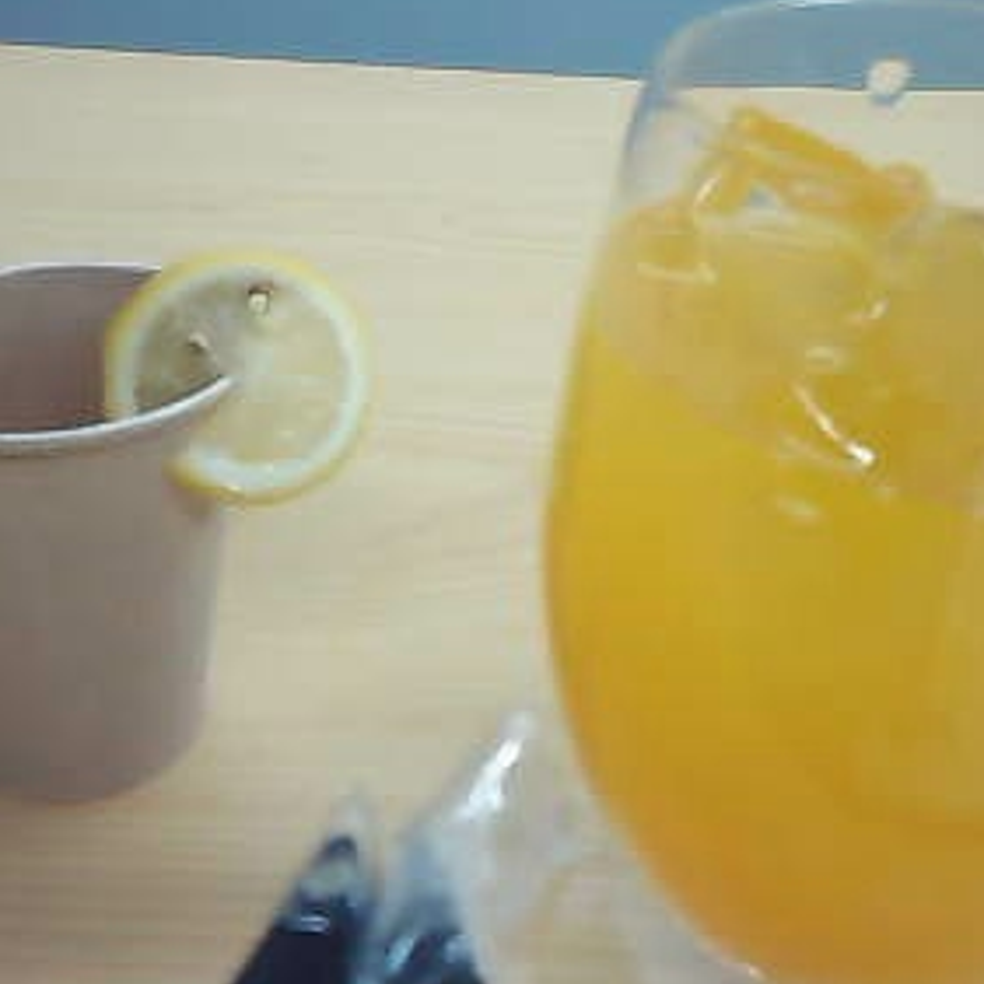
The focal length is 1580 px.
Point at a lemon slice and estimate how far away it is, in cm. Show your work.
Location: (253, 316)
Edge pixels: (149, 280), (339, 461)
Size in pixels = sqrt((339 - 149)^2 + (461 - 280)^2) = 262 px
Actual size ≈ 5.2 cm
Depth = focal length * actual size / size in pixels = 1580 * 5.2 / 262 = 31.4 cm
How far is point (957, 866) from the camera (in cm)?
14.0
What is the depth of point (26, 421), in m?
0.347
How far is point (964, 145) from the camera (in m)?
0.722
